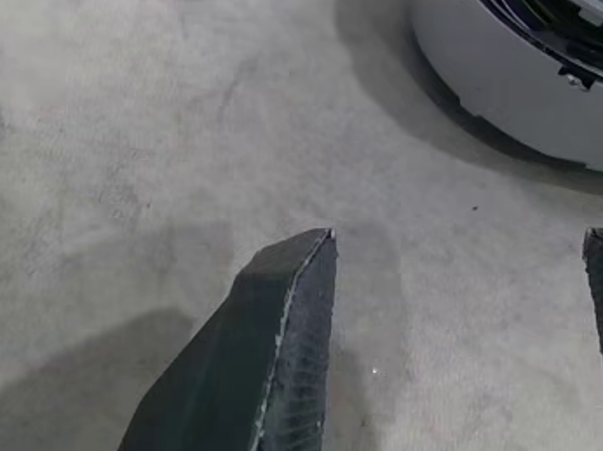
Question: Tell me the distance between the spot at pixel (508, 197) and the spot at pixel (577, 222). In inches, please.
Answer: 0.8 in

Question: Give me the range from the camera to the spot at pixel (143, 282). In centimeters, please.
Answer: 12.4 cm

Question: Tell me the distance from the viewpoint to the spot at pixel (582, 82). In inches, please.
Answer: 5.7 in

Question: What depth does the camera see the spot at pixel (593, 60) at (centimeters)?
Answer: 14.6 cm

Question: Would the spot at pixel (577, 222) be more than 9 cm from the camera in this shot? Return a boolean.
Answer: true

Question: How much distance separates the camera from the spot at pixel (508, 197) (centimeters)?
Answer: 15.8 cm

